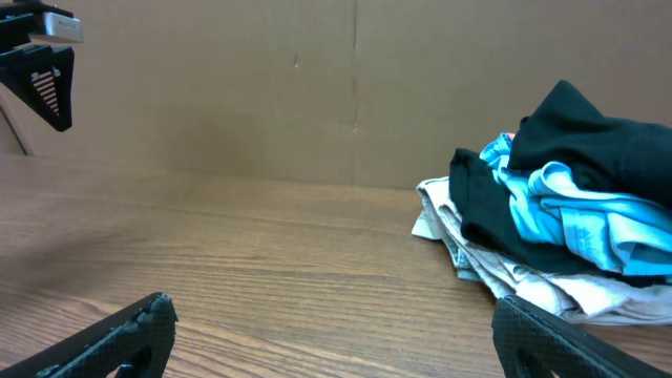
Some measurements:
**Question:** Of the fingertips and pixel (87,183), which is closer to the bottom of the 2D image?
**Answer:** the fingertips

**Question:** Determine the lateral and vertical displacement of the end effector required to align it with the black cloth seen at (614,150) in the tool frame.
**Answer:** right: 246 mm, then down: 22 mm

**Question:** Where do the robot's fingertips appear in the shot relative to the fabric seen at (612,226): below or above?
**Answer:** below

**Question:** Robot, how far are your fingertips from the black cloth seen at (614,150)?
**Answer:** 326 mm

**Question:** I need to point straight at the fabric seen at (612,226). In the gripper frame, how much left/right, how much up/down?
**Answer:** right: 234 mm, then down: 76 mm

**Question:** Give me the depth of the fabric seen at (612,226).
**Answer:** 283 mm

